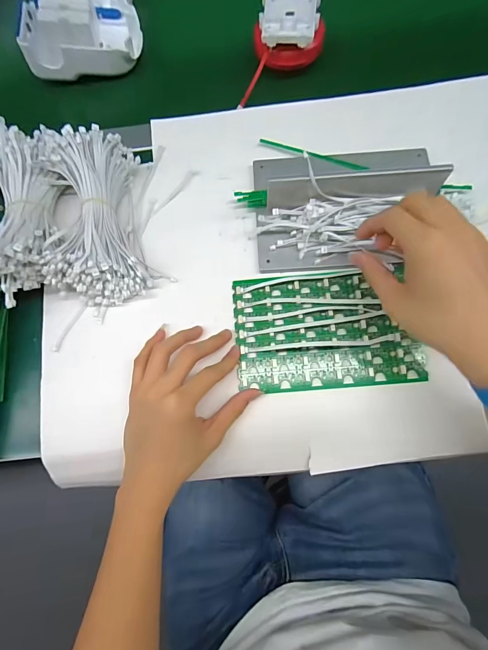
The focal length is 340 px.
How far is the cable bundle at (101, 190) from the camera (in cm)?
36.2
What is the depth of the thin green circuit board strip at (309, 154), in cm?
39.3
